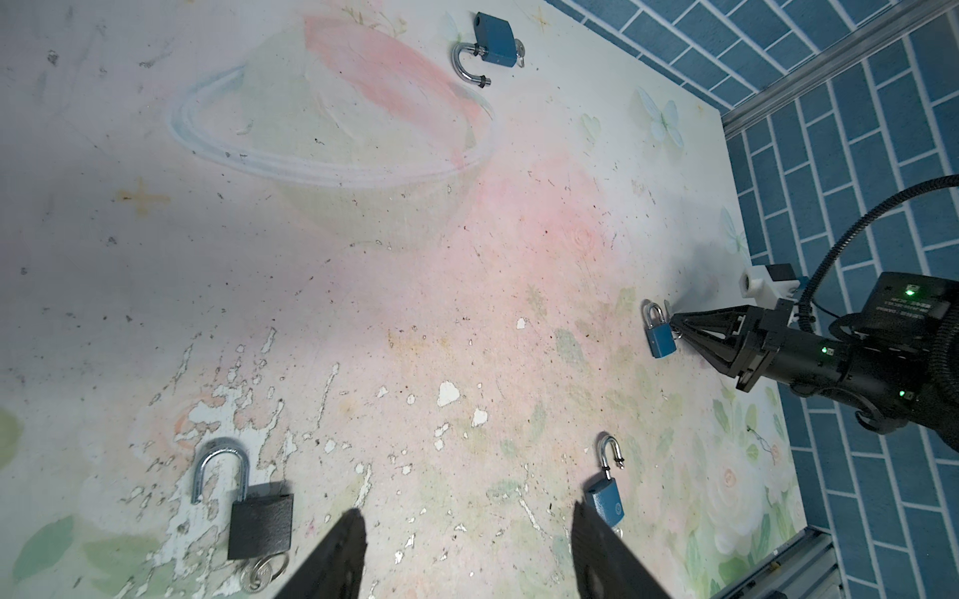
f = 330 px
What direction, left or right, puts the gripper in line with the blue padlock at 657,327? Right
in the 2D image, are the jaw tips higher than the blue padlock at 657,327 No
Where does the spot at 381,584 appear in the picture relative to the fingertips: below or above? Below
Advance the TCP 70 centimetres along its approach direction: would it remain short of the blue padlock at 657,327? No
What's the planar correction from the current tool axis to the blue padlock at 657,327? Right by 24.1 centimetres, down by 9.9 centimetres
